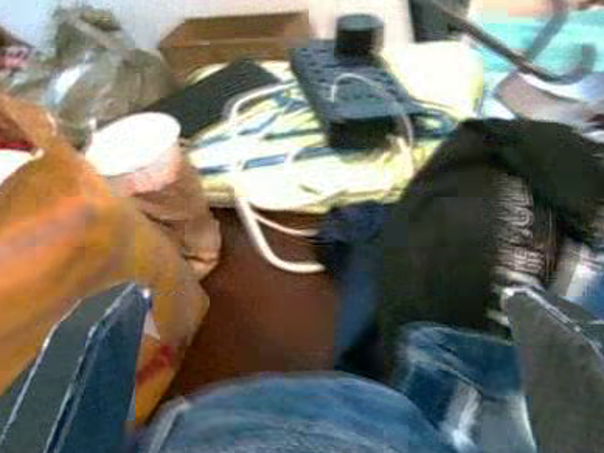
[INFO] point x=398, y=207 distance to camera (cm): 42.0
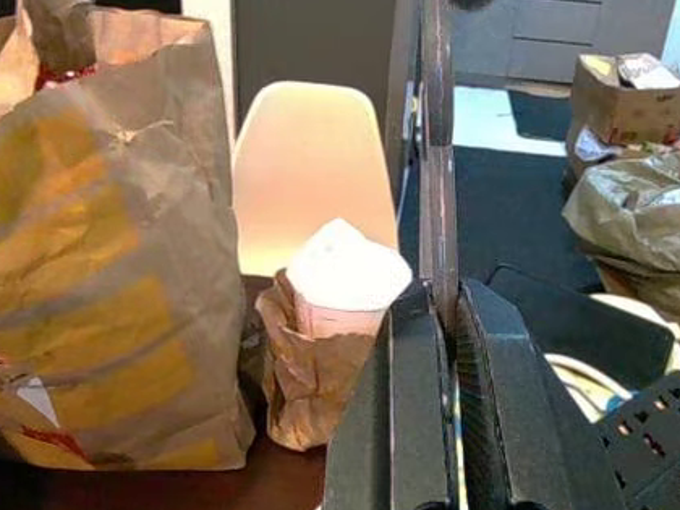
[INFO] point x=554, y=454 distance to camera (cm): 7.0
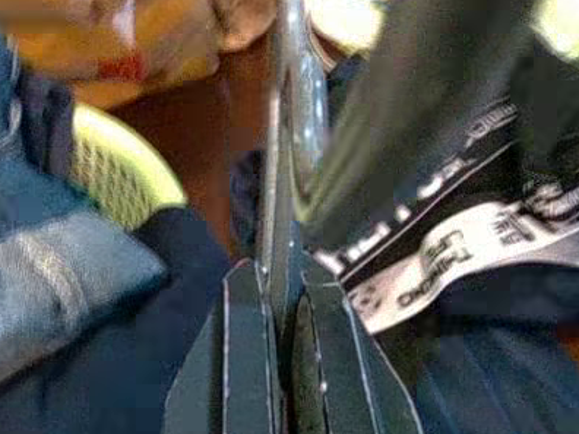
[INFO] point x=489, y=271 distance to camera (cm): 34.7
